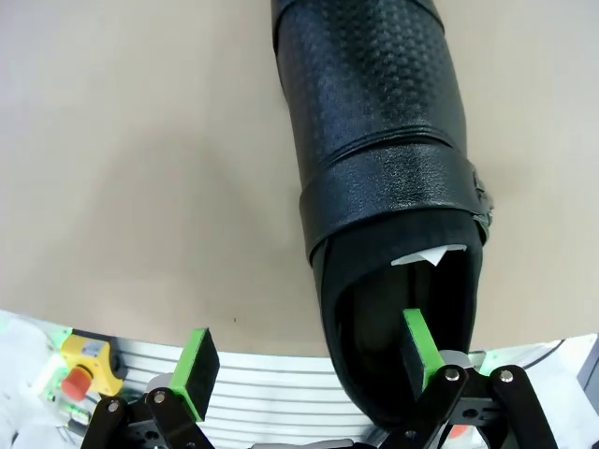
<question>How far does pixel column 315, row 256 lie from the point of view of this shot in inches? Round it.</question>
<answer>5 in</answer>
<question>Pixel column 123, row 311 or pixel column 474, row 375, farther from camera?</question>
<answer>pixel column 123, row 311</answer>
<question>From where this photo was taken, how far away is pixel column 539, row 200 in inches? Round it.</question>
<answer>8 in</answer>
